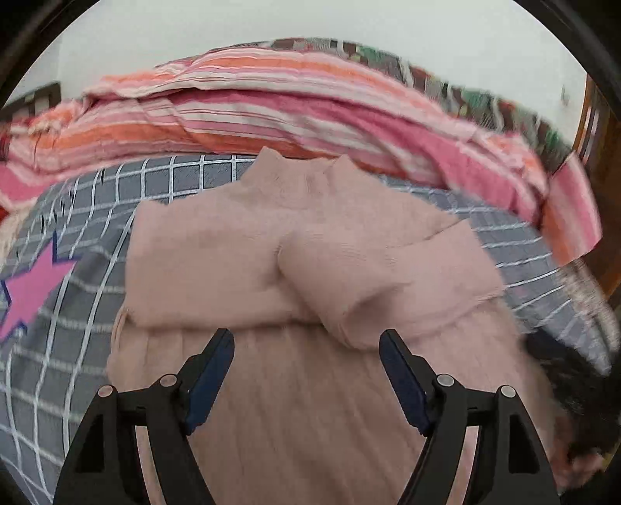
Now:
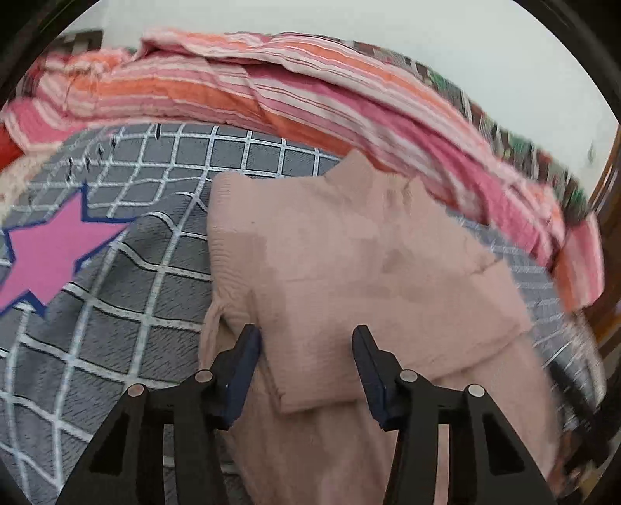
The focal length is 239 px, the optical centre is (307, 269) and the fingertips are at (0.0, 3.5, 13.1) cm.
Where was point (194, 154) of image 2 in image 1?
[132, 189]
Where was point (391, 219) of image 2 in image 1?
[314, 203]
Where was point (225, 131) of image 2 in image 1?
[153, 163]
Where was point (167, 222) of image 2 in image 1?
[103, 254]
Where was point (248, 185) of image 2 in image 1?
[156, 210]
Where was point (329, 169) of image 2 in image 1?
[244, 171]
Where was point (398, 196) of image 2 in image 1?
[320, 179]
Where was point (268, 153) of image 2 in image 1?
[190, 172]
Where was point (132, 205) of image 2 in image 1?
[85, 244]
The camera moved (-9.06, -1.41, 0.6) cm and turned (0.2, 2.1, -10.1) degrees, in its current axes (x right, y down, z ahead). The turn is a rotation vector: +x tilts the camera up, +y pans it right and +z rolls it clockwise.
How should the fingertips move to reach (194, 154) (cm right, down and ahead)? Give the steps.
Same point in image 1: (132, 189)
Lens distortion: too large to triangulate
Depth by eye ≈ 22.5 cm
Right of the camera ≈ -12.7 cm
Down from the camera ≈ -13.0 cm
Offset = (right, down, depth) - fingertips = (-12.7, -13.0, 22.5) - (0.0, 3.5, 13.1) = (-12.7, -16.5, 9.4) cm
Is that point where the fingertips would close? no
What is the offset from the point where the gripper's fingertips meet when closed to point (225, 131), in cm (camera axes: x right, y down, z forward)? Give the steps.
Same point in image 1: (153, 163)
Lens distortion: too large to triangulate
Depth by eye ≈ 23.5 cm
Right of the camera ≈ -9.6 cm
Down from the camera ≈ -16.2 cm
Offset = (right, down, depth) - fingertips = (-9.6, -16.2, 23.5) - (0.0, 3.5, 13.1) = (-9.6, -19.7, 10.4) cm
Is that point where the fingertips would close? no
